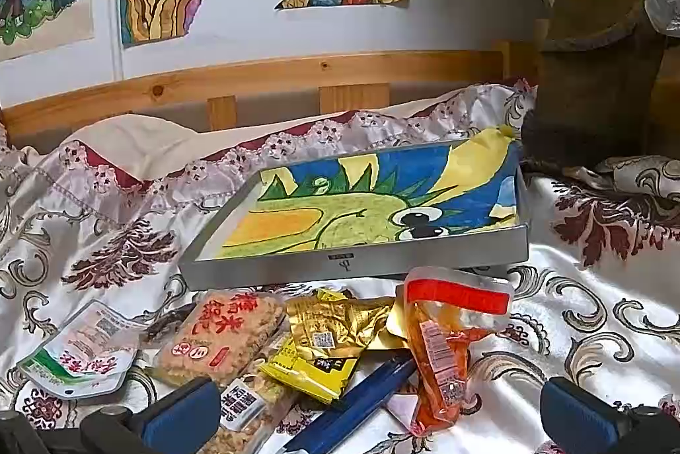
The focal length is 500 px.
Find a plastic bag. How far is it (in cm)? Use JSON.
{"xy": [449, 309], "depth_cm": 30.8}
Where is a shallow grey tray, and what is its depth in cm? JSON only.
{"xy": [501, 246], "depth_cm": 41.8}
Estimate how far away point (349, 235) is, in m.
0.535
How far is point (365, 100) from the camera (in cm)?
80.7
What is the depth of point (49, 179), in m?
0.597
